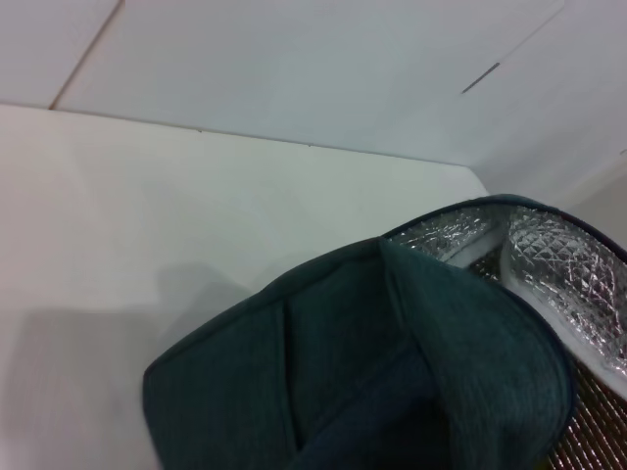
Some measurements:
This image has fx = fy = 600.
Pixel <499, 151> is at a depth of 825 millimetres.
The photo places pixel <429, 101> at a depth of 577 millimetres.
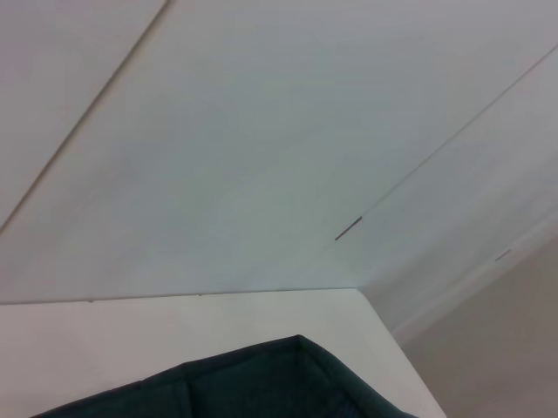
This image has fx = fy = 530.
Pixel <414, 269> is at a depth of 928 millimetres.
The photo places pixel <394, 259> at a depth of 813 millimetres.
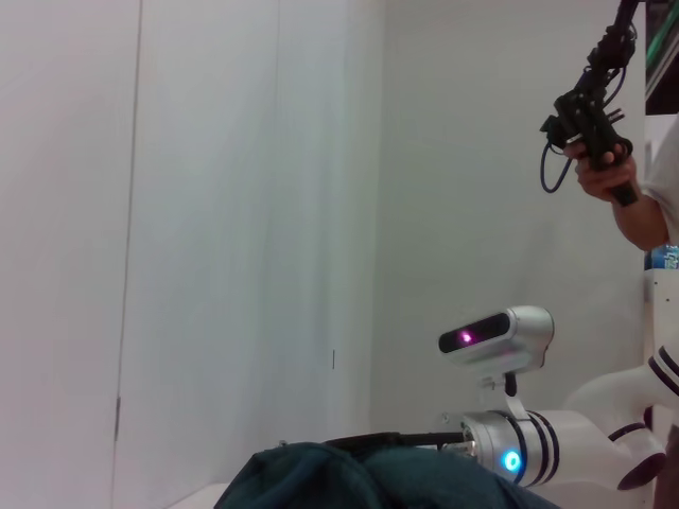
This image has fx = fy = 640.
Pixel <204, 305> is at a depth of 836 millimetres.
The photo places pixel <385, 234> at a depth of 1750 millimetres.
